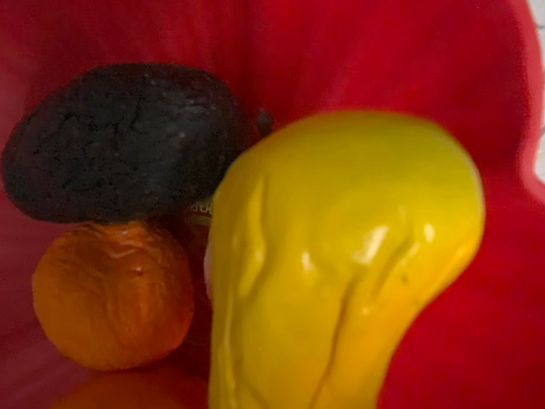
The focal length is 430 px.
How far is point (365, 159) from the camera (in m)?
0.07
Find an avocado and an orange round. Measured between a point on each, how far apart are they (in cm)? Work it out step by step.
Avocado: pixel (127, 147), depth ≈ 11.9 cm
Orange round: pixel (110, 279), depth ≈ 13.4 cm
Offset across the image ≈ 3.9 cm
Depth offset = 13.4 - 11.9 = 1.5 cm
Distance = √(offset across the image² + depth offset²) = √(3.9² + 1.5²) = 4.2 cm
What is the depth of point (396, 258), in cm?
6.3
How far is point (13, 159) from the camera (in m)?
0.14
